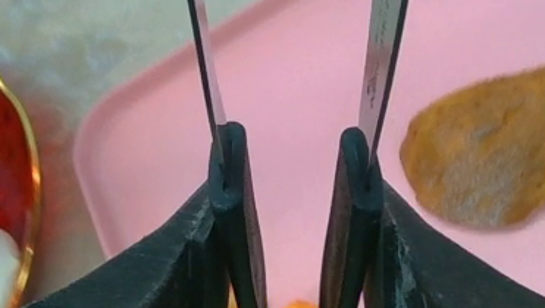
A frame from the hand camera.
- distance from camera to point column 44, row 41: 38.2 cm.
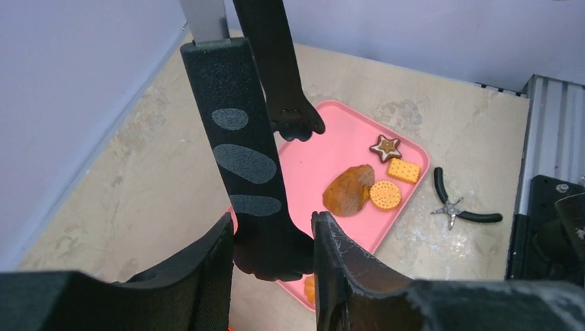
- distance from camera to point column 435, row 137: 50.2 cm.
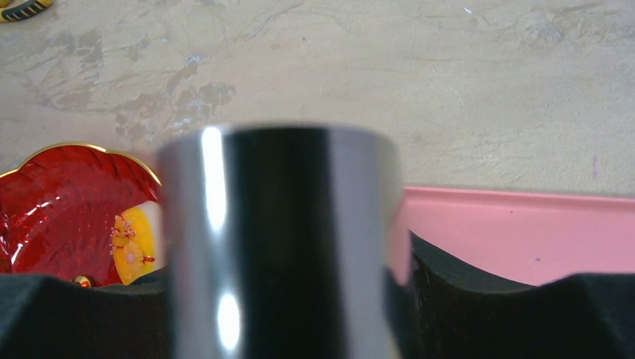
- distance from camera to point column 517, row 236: 22.1 cm.
